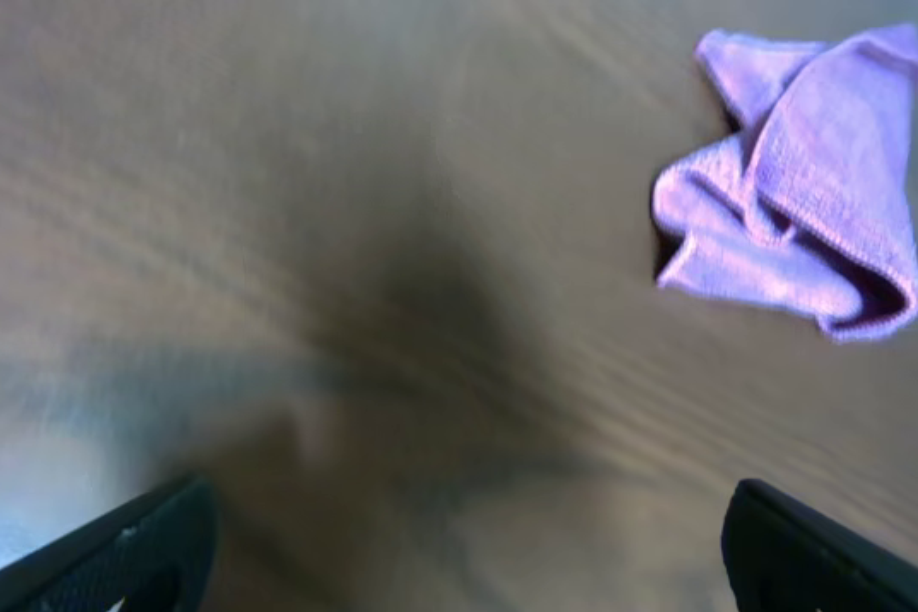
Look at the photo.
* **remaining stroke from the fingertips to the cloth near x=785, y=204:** 0.190 meters
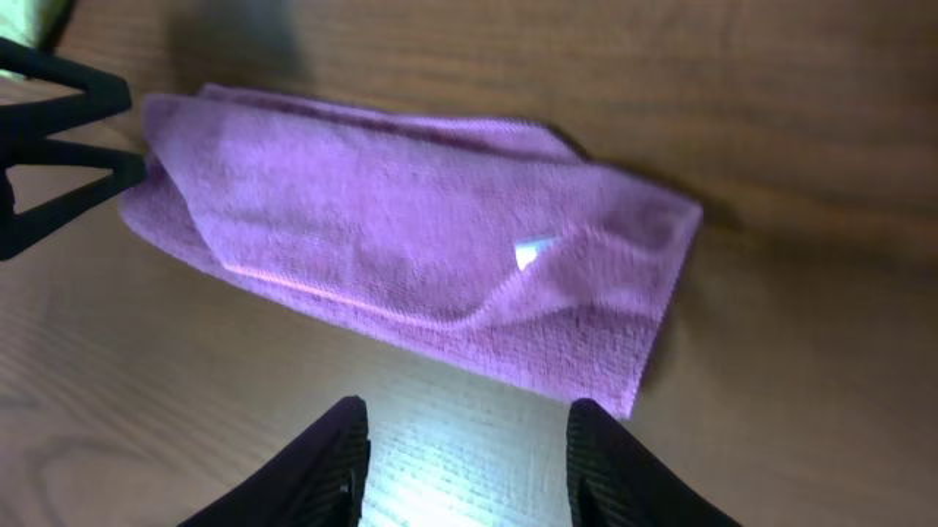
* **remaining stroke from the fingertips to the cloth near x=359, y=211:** 0.151 meters
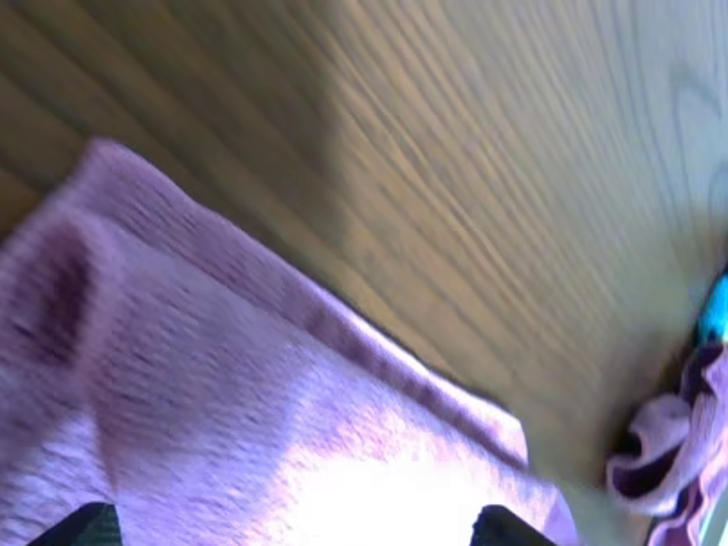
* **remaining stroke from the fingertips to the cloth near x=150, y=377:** 0.039 meters
